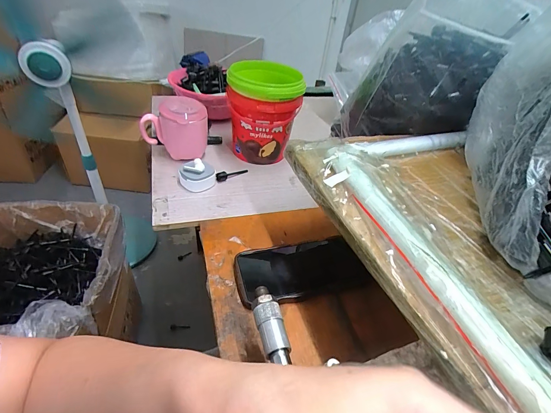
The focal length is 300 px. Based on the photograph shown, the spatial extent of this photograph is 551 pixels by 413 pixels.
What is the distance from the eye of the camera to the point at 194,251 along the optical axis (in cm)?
127.1

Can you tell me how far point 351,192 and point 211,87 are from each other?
49.2cm

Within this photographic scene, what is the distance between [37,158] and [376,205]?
1825 millimetres

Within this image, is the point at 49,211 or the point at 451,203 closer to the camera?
the point at 451,203

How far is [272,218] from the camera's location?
0.463 metres

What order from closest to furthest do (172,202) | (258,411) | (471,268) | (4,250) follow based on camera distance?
(258,411) → (471,268) → (172,202) → (4,250)

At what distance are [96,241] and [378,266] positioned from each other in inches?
32.89

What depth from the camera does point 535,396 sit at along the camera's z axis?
146 millimetres

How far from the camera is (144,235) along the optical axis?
1.275 meters

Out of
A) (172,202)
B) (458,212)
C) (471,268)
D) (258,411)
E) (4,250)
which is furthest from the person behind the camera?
(4,250)

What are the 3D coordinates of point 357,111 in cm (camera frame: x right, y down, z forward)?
(12.6, -14.8, 46.7)

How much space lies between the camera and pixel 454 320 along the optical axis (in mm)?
183

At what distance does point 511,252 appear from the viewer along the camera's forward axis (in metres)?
0.215

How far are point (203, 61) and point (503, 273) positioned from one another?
78.7 centimetres

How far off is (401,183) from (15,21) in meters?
0.930

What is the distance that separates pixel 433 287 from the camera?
0.200 meters

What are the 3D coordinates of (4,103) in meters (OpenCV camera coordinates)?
(-1.147, -0.436, 1.274)

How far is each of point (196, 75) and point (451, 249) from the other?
64.3 cm

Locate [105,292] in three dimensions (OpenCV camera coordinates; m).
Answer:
(-0.355, 0.178, 0.628)

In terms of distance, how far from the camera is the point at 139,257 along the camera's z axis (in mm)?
1227

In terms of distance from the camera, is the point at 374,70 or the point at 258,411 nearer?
the point at 258,411

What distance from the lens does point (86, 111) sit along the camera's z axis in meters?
1.381
